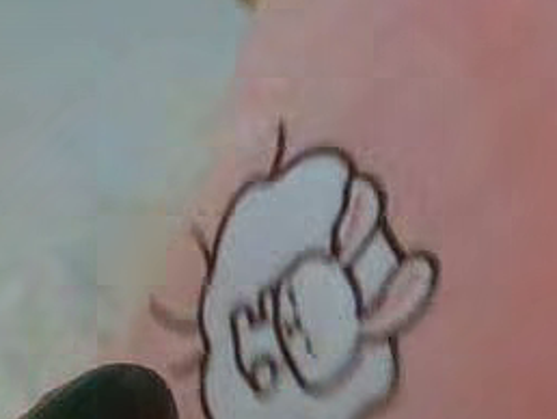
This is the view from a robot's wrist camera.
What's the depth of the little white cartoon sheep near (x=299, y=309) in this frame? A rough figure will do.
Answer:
9 inches.
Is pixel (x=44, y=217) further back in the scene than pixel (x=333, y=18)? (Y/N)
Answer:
Y.
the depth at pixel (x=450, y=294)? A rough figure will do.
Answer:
8 inches.
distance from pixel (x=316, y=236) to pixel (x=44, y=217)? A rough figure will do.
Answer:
11 inches.
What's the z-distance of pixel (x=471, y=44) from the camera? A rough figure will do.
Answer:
10 inches.
